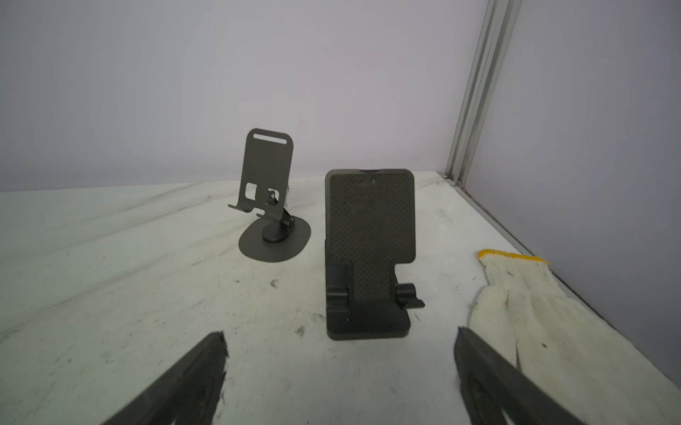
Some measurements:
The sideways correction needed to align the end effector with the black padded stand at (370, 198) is 2.8 cm right.
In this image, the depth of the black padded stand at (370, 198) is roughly 18.2 cm.
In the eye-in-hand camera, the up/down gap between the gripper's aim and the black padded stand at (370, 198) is 1.0 cm up.
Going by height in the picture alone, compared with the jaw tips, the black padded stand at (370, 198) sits higher.
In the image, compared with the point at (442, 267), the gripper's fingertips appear lower.
